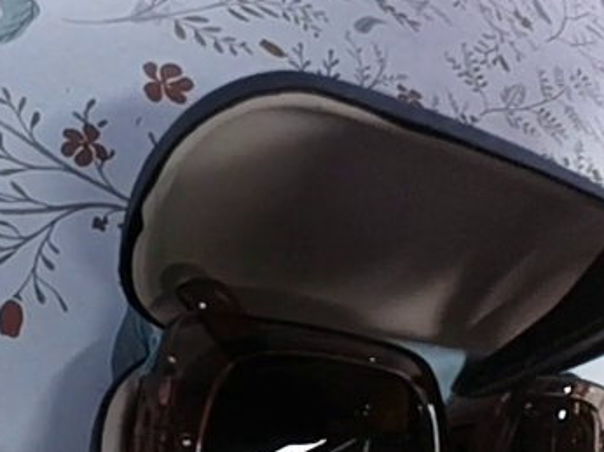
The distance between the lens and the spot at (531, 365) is 13.0 cm.
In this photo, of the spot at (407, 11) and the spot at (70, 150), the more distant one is the spot at (407, 11).
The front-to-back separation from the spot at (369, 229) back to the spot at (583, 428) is 2.0 cm.
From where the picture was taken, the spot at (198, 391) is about 9.8 cm away.
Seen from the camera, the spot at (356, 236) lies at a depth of 12.1 cm.
